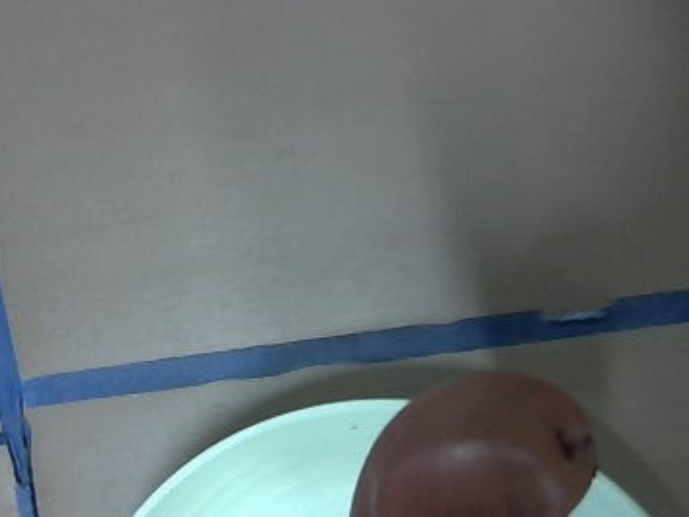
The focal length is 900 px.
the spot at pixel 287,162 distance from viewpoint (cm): 28.6
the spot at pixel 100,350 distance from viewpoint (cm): 30.2
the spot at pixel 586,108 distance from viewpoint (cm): 27.1
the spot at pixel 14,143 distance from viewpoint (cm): 29.8
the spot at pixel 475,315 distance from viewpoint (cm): 28.3
